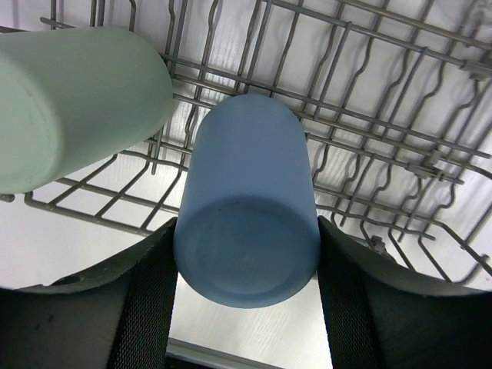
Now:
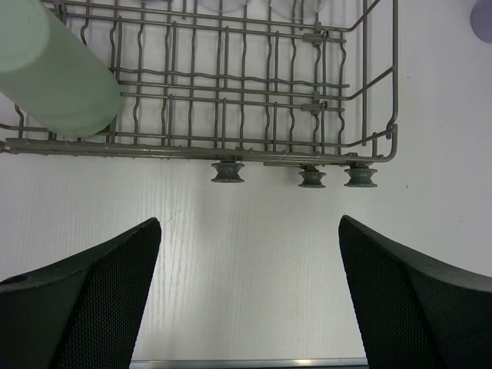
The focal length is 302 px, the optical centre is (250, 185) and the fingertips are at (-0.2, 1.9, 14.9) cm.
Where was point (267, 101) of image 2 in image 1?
[364, 148]
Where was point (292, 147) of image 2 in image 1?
[370, 210]
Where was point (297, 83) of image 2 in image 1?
[415, 135]
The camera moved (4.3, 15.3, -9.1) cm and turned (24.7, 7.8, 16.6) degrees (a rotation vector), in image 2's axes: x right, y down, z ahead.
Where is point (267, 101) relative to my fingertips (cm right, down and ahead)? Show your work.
In image 1: (364, 148)
Lens distortion: small
Corrected for the turn = (364, 148) rotated by (-24.7, -7.8, -16.6) degrees = (325, 253)
Parallax in y = 253 - 101 = 152 px
Pixels from centre = 253 - 185 = 68 px
Depth = (focal length · move down - pixels from centre · move ahead) / parallax = (302 · 15.3 - 68 · (-9.1)) / 152 = (4620.6 - (-618.8)) / 152 = 5239.4 / 152 = 34.5 cm
Right of the camera = (x - centre x) · depth / focal length = (267 - 250) · 34.5 / 302 = 1.9 cm
Down from the camera = (y - centre y) · depth / focal length = (101 - 185) · 34.5 / 302 = -9.6 cm
Offset = (right, down, depth) - fingertips = (1.9, -9.6, 34.5) - (-0.2, 1.9, 14.9) = (2.1, -11.5, 19.6) cm
Is that point where the fingertips would close? no
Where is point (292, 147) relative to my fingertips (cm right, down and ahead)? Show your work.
In image 1: (370, 210)
Lens distortion: small
Corrected for the turn = (370, 210) rotated by (-24.7, -7.8, -16.6) degrees = (357, 314)
Parallax in y = 314 - 147 = 167 px
Pixels from centre = 314 - 185 = 129 px
Depth = (focal length · move down - pixels from centre · move ahead) / parallax = (302 · 15.3 - 129 · (-9.1)) / 167 = (4620.6 - (-1173.9)) / 167 = 5794.5 / 167 = 34.7 cm
Right of the camera = (x - centre x) · depth / focal length = (292 - 250) · 34.7 / 302 = 4.8 cm
Down from the camera = (y - centre y) · depth / focal length = (147 - 185) · 34.7 / 302 = -4.4 cm
Offset = (right, down, depth) - fingertips = (4.8, -4.4, 34.7) - (-0.2, 1.9, 14.9) = (5.0, -6.3, 19.8) cm
Is that point where the fingertips would close? no
